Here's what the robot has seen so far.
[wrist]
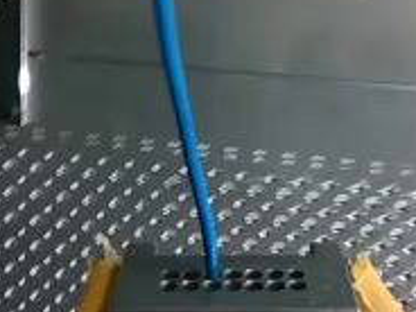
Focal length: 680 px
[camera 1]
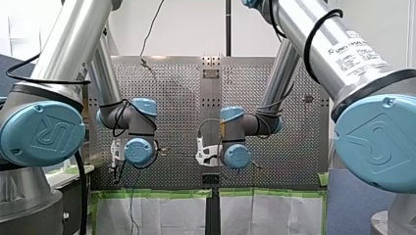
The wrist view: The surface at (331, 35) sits 44.1 cm from the camera.
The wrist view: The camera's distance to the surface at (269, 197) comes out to 47.1 cm.
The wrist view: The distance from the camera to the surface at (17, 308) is 52.4 cm.
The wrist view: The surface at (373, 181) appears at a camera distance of 45.7 cm.
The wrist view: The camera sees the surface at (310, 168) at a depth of 46.2 cm.
